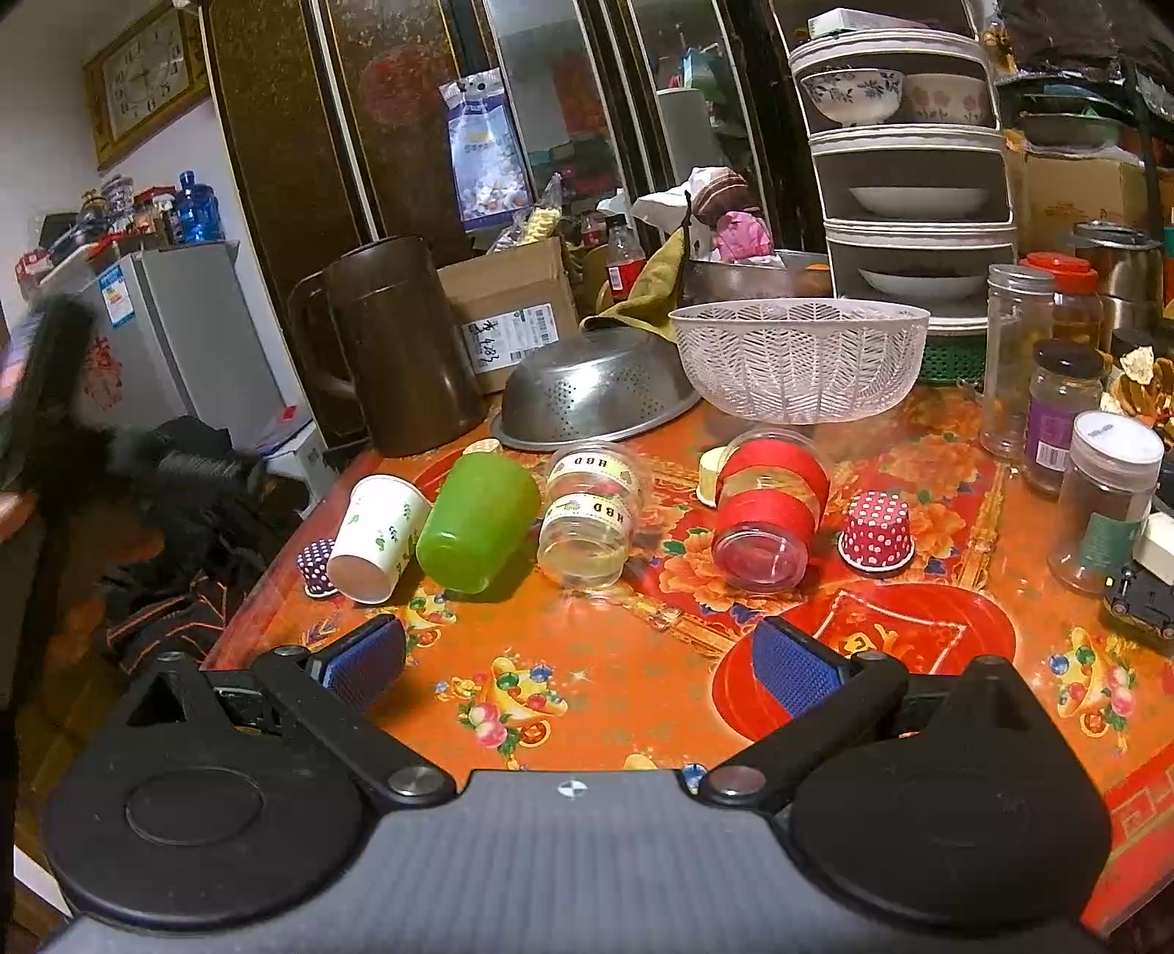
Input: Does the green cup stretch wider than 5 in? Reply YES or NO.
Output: NO
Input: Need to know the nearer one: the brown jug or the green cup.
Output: The green cup
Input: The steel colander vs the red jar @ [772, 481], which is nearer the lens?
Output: The red jar
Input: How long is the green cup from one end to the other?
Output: 3.9 in
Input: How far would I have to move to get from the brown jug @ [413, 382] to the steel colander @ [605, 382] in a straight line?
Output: 9.2 in
